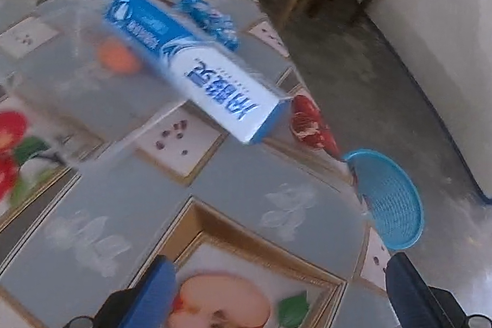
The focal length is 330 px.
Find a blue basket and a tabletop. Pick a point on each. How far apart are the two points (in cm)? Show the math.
Blue basket: at (389, 197), depth ≈ 81.9 cm
Tabletop: at (63, 219), depth ≈ 18.7 cm
Gap in the image plane ≈ 42.1 cm
Depth gap = 81.9 − 18.7 = 63.2 cm
Distance = √(gap in the image plane² + depth gap²) = √(42.1² + 63.2²) = 75.9 cm
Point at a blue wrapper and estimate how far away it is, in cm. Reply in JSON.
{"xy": [209, 18], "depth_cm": 30.3}
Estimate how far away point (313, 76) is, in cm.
122.3
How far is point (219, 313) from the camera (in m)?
0.200
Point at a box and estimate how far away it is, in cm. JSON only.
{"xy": [192, 61], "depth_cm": 25.7}
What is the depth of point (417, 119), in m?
1.396
